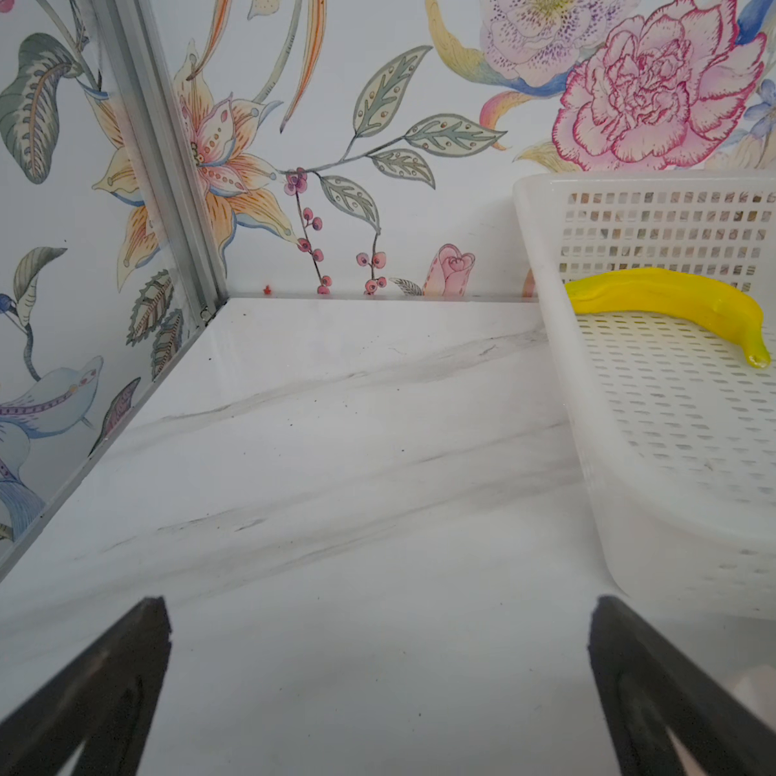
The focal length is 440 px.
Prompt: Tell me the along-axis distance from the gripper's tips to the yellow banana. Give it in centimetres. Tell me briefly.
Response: The gripper's remaining advance to be level with the yellow banana is 28.9 cm.

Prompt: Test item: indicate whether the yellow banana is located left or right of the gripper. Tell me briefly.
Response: In this image, the yellow banana sits on the gripper's right.

